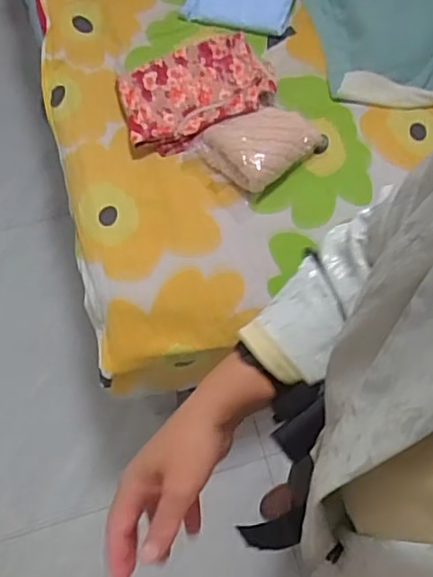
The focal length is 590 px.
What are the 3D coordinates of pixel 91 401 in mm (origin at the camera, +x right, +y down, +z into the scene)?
(-341, 311, 1644)

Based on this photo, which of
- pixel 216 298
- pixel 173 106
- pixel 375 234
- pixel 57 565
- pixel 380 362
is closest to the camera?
pixel 380 362

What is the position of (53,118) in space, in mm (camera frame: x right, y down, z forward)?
(-335, -353, 1265)

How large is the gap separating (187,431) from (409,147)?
87.9 cm

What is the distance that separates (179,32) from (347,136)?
44.3 centimetres

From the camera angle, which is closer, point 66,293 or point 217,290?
point 217,290

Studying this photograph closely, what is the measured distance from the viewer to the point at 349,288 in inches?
17.39

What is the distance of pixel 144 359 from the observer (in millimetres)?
1058

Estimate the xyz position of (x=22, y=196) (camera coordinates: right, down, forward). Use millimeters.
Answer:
(-578, -273, 1830)

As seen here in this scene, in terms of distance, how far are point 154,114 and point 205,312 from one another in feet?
1.35

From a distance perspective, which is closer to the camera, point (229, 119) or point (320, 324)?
point (320, 324)

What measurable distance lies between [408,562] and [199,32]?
114.5cm

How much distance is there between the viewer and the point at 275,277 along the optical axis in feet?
3.39

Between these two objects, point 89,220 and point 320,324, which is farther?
point 89,220

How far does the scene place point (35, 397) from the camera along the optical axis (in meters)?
1.63

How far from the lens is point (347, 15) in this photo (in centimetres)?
118.3

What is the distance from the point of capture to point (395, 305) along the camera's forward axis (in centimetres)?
30.0

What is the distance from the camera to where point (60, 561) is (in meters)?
1.41

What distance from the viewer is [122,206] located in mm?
1142

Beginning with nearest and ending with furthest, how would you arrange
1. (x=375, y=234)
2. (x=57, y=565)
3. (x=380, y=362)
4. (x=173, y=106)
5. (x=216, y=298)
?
(x=380, y=362) → (x=375, y=234) → (x=216, y=298) → (x=173, y=106) → (x=57, y=565)

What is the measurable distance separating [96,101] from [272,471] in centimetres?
93.1

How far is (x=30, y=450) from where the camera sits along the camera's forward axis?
160.5cm

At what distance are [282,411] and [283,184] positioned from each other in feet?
2.27
